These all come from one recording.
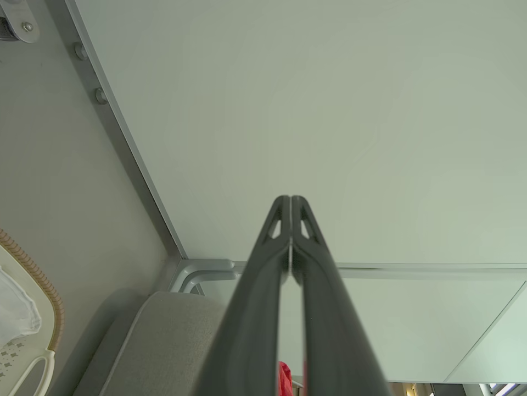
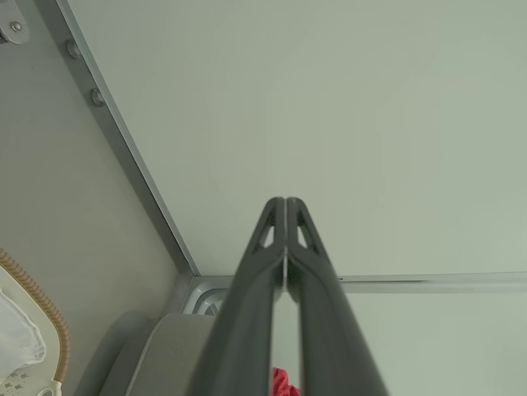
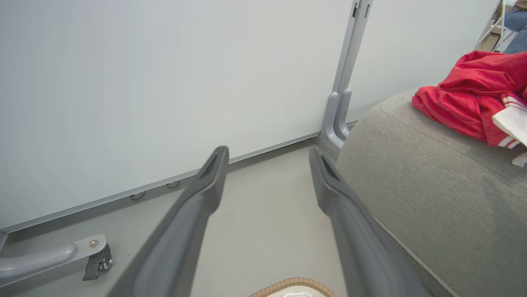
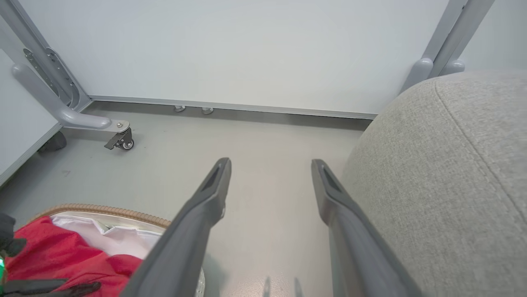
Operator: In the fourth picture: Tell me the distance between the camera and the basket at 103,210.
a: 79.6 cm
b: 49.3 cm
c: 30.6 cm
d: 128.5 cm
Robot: c
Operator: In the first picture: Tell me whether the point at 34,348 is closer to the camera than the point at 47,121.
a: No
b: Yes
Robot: b
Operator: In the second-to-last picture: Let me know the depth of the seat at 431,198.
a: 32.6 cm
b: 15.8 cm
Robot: a
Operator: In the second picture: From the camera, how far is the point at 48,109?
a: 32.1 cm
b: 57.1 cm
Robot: b
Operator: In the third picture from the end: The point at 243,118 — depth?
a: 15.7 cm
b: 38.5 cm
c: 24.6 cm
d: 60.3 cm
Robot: d
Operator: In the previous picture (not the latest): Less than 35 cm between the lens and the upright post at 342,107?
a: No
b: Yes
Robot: a
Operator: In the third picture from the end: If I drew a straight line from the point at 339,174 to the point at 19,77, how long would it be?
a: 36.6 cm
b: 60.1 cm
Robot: b
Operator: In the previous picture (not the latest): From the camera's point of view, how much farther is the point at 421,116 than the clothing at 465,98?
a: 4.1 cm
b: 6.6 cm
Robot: b
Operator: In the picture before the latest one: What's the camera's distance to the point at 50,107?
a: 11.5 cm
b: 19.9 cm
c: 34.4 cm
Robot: c
